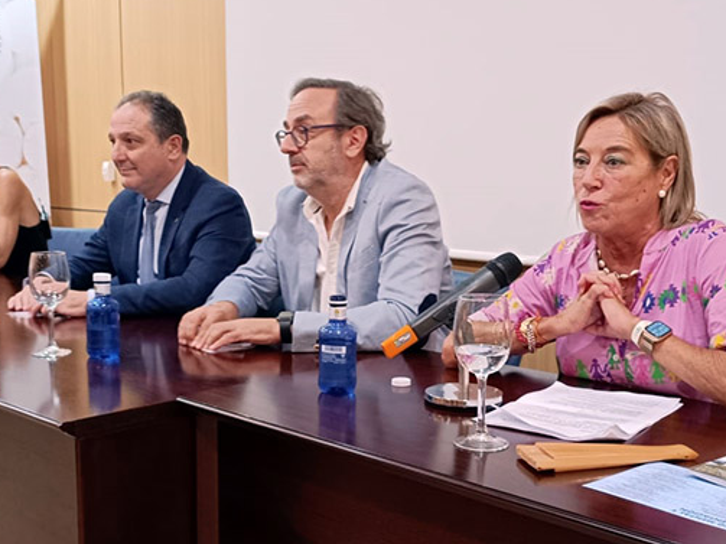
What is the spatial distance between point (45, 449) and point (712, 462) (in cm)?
118

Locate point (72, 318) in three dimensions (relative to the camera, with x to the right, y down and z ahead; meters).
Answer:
(-0.72, 0.11, 2.49)

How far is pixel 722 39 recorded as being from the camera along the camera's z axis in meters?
2.67

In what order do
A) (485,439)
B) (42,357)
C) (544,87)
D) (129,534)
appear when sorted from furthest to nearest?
(544,87) → (42,357) → (129,534) → (485,439)

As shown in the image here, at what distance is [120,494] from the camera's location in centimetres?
167

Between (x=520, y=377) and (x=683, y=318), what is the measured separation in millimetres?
308

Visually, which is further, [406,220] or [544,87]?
[544,87]

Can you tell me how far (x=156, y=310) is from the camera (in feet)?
8.35

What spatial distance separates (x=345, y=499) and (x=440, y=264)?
2.57ft

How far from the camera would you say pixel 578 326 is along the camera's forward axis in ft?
5.81

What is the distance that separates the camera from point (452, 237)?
11.1 ft

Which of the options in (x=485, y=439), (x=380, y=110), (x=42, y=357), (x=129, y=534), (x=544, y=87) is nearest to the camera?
(x=485, y=439)

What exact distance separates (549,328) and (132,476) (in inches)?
30.6

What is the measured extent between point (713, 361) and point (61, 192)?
4452mm

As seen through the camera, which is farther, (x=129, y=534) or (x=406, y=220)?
(x=406, y=220)

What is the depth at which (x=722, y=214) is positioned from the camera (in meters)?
2.74

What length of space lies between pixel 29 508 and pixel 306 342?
2.01 feet

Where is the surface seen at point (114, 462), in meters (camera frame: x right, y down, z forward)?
(-0.41, 0.32, 1.66)

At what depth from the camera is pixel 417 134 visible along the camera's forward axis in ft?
11.4

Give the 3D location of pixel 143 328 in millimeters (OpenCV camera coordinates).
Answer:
(-517, 133, 2356)

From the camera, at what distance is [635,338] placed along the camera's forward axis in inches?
65.1

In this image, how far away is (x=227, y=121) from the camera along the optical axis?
4285mm

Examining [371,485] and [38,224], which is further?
[38,224]
